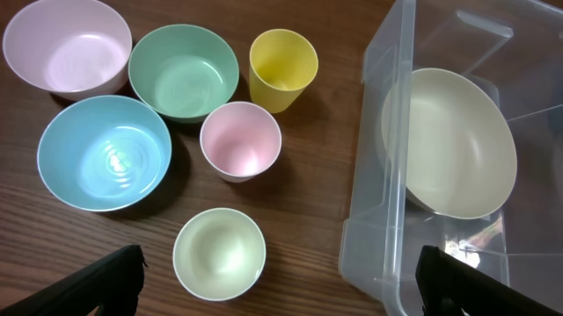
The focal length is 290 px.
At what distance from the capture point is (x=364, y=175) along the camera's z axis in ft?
1.08

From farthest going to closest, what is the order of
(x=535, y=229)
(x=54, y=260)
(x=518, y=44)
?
(x=518, y=44) → (x=535, y=229) → (x=54, y=260)

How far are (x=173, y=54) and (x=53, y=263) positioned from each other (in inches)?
10.40

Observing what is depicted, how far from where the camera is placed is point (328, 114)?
39.6 centimetres

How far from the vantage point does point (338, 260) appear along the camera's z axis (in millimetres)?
344

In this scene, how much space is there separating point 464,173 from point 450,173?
18 mm

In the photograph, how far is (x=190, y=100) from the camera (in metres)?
0.36

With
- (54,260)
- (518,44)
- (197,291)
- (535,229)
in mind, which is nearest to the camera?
(197,291)

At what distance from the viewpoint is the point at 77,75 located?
33.3cm

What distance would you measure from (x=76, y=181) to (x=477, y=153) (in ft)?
1.65

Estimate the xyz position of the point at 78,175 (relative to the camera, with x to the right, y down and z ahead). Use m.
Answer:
(-0.218, 0.017, 0.303)

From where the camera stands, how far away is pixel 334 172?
0.37 m

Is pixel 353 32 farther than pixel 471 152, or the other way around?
pixel 353 32

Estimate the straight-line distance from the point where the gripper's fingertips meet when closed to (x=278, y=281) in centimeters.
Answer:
25.1

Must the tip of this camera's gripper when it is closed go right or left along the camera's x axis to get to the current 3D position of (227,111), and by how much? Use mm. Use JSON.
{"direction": "left", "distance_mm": 54}

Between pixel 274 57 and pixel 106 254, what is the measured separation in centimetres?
29.0

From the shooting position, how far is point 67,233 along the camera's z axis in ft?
0.95

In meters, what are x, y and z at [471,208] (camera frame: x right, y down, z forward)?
(0.237, 0.063, 0.356)

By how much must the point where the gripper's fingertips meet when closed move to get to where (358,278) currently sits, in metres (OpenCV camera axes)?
(0.075, 0.084, 0.183)

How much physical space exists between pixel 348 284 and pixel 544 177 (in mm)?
293

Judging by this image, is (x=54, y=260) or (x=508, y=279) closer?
(x=54, y=260)

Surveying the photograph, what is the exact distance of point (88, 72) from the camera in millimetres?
337

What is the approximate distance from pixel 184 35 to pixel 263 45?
10.0cm

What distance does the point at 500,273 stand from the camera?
0.39m

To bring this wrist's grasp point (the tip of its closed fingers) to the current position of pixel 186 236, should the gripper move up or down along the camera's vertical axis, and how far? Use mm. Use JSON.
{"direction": "down", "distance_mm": 36}

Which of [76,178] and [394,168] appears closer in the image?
[394,168]

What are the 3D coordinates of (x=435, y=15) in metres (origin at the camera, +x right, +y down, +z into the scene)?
(0.204, -0.191, 0.376)
